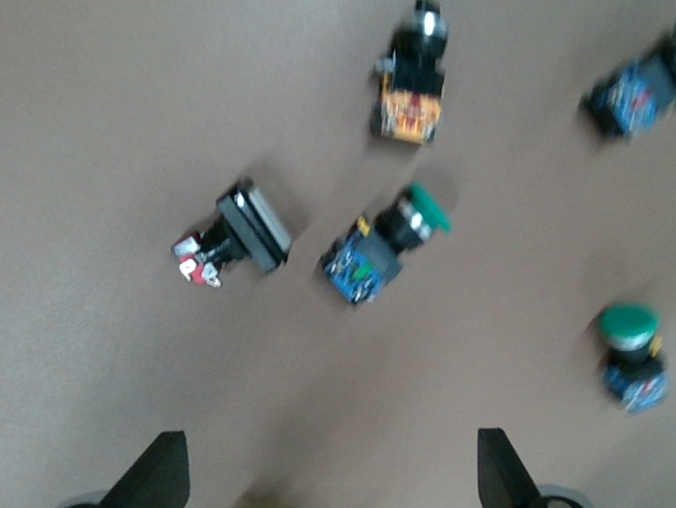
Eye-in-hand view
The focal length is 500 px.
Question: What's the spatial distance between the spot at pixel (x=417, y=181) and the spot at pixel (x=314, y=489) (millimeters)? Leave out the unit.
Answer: 238

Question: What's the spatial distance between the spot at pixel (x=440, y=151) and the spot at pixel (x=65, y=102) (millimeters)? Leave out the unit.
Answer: 215

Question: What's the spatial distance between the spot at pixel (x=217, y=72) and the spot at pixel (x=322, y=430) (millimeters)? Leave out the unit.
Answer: 246

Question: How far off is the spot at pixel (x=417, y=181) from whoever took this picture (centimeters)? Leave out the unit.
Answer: 31.2

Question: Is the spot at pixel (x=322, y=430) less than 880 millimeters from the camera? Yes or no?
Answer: Yes

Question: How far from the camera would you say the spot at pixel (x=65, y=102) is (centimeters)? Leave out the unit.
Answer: 27.4

